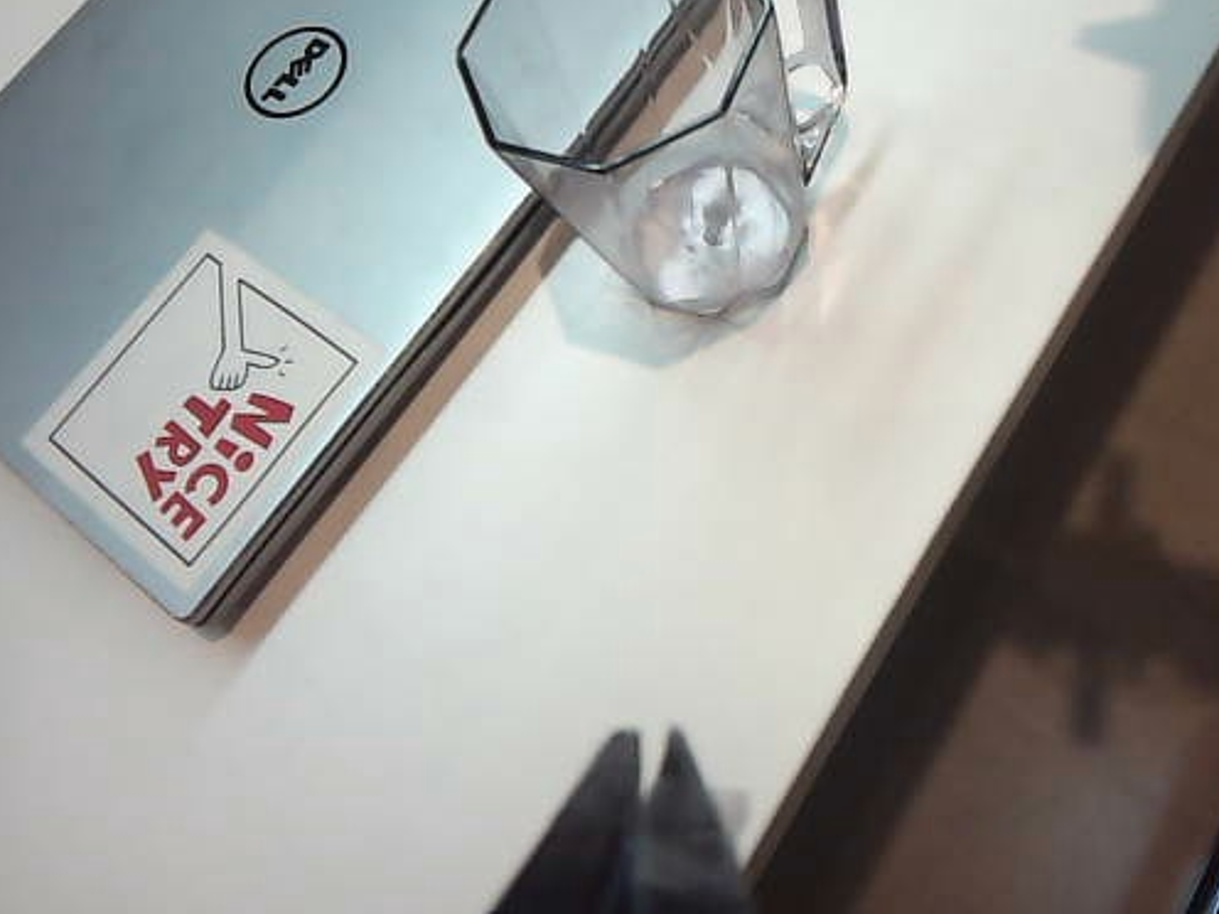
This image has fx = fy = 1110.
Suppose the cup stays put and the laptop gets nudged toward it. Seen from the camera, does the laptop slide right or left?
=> Right.
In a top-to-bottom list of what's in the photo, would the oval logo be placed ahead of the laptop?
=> Yes.
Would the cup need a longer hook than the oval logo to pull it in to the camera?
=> No.
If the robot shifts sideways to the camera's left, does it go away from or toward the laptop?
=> Toward.
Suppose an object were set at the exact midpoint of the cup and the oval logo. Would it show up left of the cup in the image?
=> Yes.
